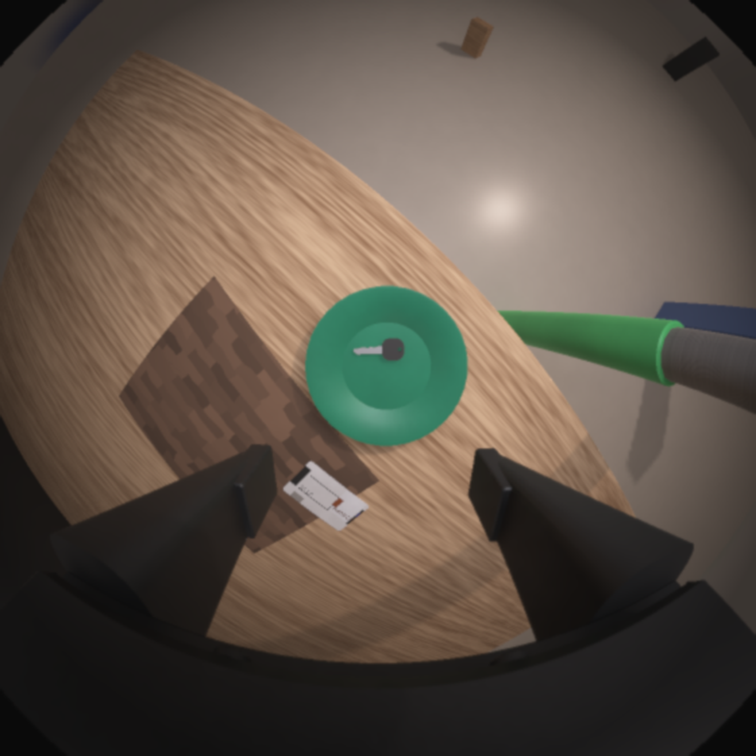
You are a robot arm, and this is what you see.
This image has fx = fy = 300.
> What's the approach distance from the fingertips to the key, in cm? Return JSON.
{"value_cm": 19.0}
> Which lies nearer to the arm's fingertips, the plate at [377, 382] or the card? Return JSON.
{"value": "plate"}
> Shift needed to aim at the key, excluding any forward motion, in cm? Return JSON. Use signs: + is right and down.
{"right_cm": 1.0, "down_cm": -1.8}
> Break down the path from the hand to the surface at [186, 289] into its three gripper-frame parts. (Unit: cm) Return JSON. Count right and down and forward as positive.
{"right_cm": -20.1, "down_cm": -8.7, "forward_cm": 19.7}
